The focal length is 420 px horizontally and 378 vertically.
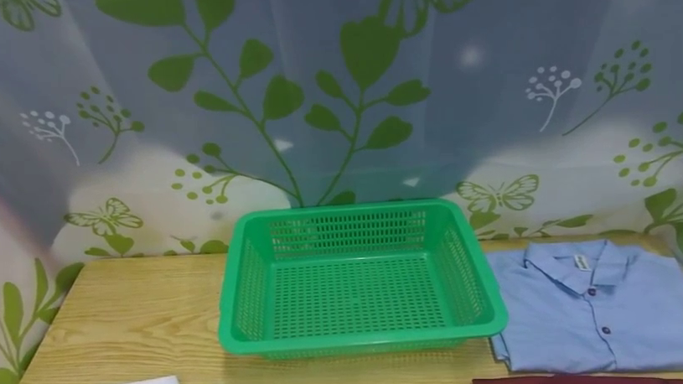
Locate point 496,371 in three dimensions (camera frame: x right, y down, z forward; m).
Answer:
(0.205, 0.263, 0.537)

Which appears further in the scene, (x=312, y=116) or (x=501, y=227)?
(x=501, y=227)

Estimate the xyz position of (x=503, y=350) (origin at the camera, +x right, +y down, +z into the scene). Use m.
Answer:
(0.213, 0.231, 0.538)

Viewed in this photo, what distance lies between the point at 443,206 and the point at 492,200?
0.241 ft

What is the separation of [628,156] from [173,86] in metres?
0.581

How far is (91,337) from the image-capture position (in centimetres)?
59.4

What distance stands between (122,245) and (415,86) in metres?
0.544

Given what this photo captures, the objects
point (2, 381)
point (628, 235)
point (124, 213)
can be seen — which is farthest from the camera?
point (628, 235)

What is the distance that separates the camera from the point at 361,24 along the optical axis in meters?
0.463

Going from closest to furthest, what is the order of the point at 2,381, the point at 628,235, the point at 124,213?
the point at 2,381
the point at 124,213
the point at 628,235

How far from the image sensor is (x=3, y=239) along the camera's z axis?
562 mm

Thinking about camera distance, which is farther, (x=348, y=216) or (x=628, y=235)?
(x=628, y=235)

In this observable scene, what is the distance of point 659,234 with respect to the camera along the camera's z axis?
28.56 inches

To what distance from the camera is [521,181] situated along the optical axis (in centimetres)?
60.7

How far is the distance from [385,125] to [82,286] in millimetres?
582

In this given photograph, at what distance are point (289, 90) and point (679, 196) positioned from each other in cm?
59.1

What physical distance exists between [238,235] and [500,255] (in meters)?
0.409

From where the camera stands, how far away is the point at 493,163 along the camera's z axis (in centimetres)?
60.7

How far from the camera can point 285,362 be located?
54.9cm

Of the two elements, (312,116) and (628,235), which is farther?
(628,235)

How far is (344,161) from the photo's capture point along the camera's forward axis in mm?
600

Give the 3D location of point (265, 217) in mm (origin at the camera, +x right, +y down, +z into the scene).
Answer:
(-119, 45, 651)

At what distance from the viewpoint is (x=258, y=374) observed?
537 millimetres
